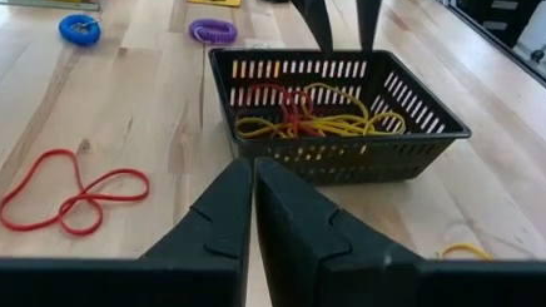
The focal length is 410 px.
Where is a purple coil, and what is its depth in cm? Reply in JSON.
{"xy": [211, 30], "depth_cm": 46.5}
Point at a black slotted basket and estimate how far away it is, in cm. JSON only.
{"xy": [333, 159], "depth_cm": 25.9}
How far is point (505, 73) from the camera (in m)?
0.453
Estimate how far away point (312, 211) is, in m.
0.074
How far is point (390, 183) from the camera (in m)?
0.290
